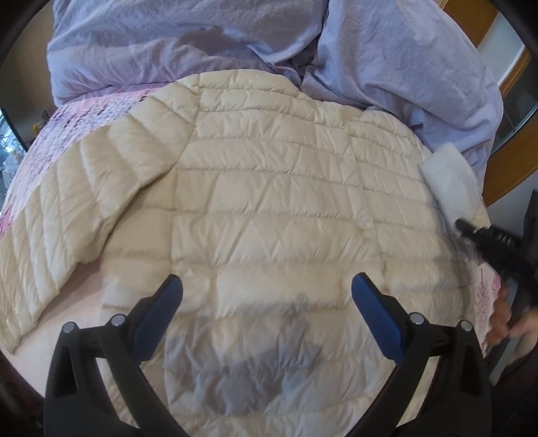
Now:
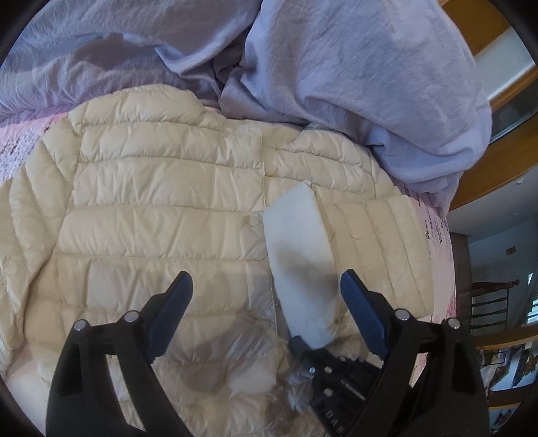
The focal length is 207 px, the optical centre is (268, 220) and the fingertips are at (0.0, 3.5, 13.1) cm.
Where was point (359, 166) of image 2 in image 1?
[407, 138]
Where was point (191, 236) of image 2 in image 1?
[308, 162]
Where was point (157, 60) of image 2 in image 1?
[251, 53]
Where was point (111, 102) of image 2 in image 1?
[224, 75]
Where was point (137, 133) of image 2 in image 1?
[255, 95]
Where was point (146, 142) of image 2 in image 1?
[263, 101]
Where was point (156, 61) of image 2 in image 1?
[250, 54]
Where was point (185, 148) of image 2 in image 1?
[293, 109]
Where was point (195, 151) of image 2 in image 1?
[300, 112]
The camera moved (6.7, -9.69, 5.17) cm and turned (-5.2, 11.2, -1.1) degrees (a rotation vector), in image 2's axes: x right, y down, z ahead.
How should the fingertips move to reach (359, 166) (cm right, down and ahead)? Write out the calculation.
In image 1: (407, 138)
Lens distortion: too large to triangulate
Depth by eye ≈ 28.1 cm
Right of the camera ≈ 13.6 cm
Down from the camera ≈ -8.1 cm
From the fingertips = (right, down, depth) - fingertips = (13.6, -8.1, 28.1) - (0.0, 3.5, 13.1) = (13.6, -11.6, 15.0) cm
Between the fingers? no
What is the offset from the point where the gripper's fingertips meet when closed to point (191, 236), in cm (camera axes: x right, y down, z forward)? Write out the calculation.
In image 1: (308, 162)
Lens distortion: small
Corrected for the turn = (308, 162) rotated by (5.2, -11.2, 1.1) degrees = (269, 143)
Disparity in y = 143 - 236 = -93 px
Pixels from centre = 143 - 220 = -77 px
Depth = (focal length · move down - pixels from centre · move ahead) / disparity = (207 · (-9.69) - (-77) · 5.17) / (-93) = (-2005.83 - (-398.09)) / (-93) = -1607.74 / (-93) = 17.3 cm
Right of the camera ≈ -6.7 cm
Down from the camera ≈ 1.4 cm
From the fingertips = (right, down, depth) - fingertips = (-6.7, 1.4, 17.3) - (0.0, 3.5, 13.1) = (-6.7, -2.1, 4.2) cm
Between the fingers? no
